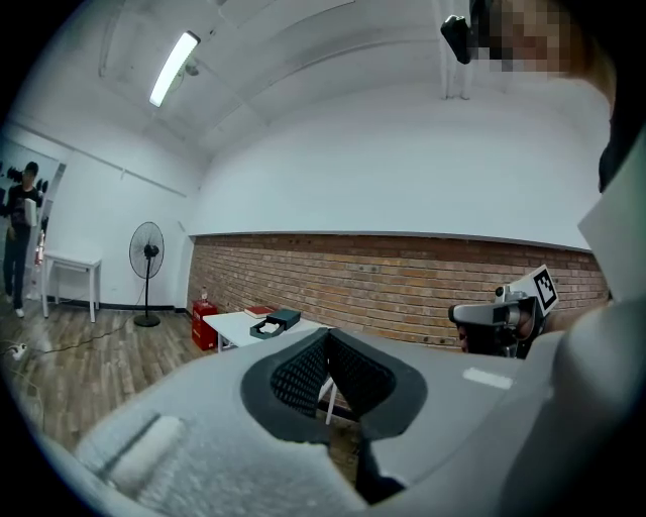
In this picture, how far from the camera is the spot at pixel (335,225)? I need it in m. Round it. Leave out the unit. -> 1.0
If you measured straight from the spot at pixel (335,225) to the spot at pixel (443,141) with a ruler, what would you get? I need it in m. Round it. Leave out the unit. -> 1.0
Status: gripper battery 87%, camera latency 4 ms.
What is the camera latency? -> 4 ms
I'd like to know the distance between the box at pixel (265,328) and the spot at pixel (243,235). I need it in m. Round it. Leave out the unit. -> 1.2
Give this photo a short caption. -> Gripper view of a brick-trimmed room
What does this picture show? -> A wide-angle view past a pale gripper with dark jaws shows a white room with a partly brick wall, a standing fan, white tables and people at the edges.
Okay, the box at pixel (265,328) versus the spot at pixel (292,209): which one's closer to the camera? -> box at pixel (265,328)
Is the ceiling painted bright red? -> No, it's white.
